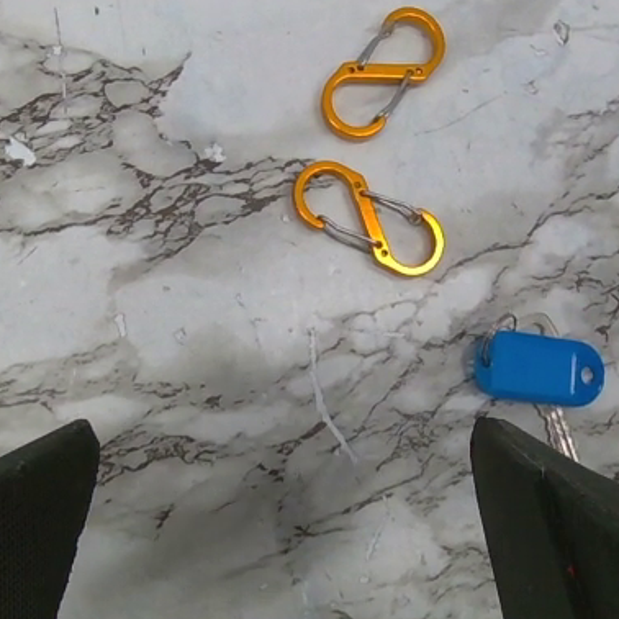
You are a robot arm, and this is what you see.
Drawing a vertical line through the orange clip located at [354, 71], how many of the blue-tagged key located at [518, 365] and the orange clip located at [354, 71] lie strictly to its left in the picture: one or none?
None.
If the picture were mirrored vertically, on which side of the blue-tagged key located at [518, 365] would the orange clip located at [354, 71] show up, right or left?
Left.
